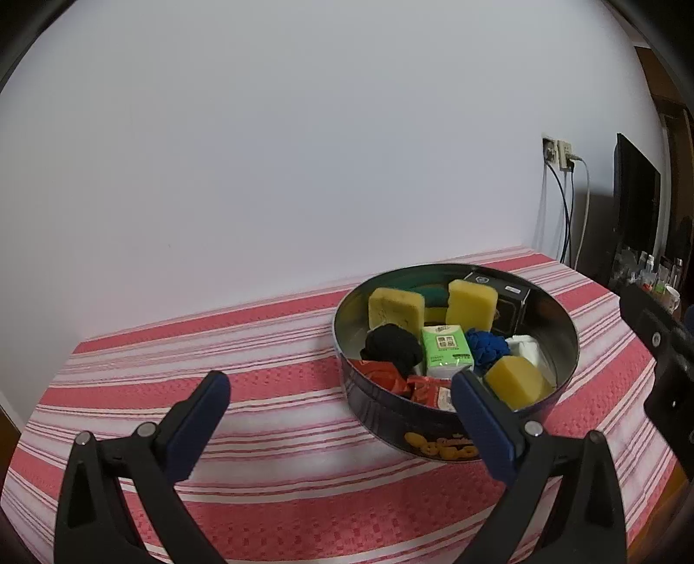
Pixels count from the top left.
I want to know how far point <291, 192> is from the camera. Approximately 394 millimeters.
Find a tin and give the pixel. <559, 312>
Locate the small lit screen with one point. This image doesn't seem to have a small lit screen in it.
Give an estimate of the distance between the green pack @ <446, 350> and point <412, 511>. I'd say 148 millimeters.
